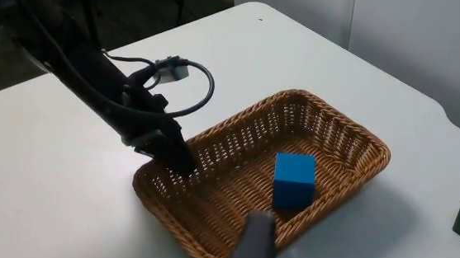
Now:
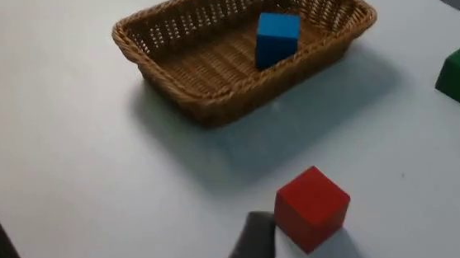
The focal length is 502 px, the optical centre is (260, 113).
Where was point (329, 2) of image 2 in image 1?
[342, 134]
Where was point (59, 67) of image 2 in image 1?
[79, 207]
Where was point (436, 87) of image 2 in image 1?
[453, 229]
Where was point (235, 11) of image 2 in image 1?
[251, 141]
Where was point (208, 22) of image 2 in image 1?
[225, 156]
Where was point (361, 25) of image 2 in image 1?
[375, 167]
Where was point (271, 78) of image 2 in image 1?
[289, 234]
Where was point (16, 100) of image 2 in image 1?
[37, 247]
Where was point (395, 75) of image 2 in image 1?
[412, 213]
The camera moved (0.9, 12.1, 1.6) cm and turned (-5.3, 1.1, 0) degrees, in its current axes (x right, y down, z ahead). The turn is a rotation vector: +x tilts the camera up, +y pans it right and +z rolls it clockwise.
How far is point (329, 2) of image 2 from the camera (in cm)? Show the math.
Same point in image 1: (342, 134)
Lens distortion: small
Without the rotation = (342, 134) rotated by (5.3, -1.1, 0) degrees = (332, 88)
Shift in y = 88 - 2 = 86 px
Pixels from centre = 88 - 113 = -25 px
Depth = (focal length · move down - pixels from centre · move ahead) / shift = (502 · 12.1 - (-25) · 1.6) / 86 = (6074.2 - (-40)) / 86 = 6114.2 / 86 = 71.1 cm
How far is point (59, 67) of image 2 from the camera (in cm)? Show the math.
Same point in image 1: (79, 207)
Lens distortion: small
Without the rotation = (79, 207) rotated by (5.3, -1.1, 0) degrees = (70, 160)
Shift in y = 160 - 67 = 93 px
Pixels from centre = 160 - 113 = 47 px
Depth = (focal length · move down - pixels from centre · move ahead) / shift = (502 · 12.1 - 47 · 1.6) / 93 = (6074.2 - 75.2) / 93 = 5999 / 93 = 64.5 cm
